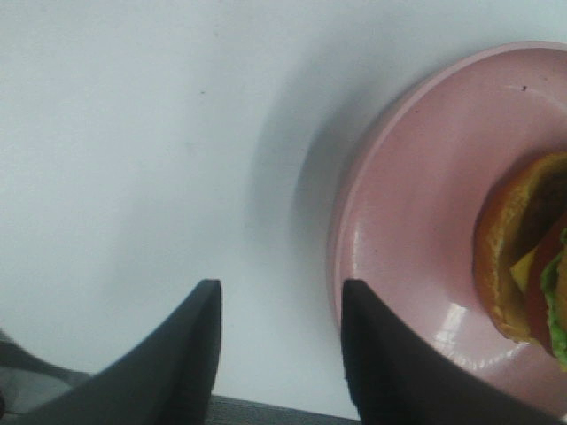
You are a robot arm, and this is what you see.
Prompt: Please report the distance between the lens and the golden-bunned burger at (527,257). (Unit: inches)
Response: around 8.0 in

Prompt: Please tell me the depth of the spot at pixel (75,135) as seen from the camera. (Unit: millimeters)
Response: around 184 mm

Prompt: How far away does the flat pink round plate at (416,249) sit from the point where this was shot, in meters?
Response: around 0.235 m

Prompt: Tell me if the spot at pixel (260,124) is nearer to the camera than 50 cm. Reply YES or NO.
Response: YES

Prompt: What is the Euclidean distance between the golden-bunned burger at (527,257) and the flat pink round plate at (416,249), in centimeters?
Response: around 5.1 cm

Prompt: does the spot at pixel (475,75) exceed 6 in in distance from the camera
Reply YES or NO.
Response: YES

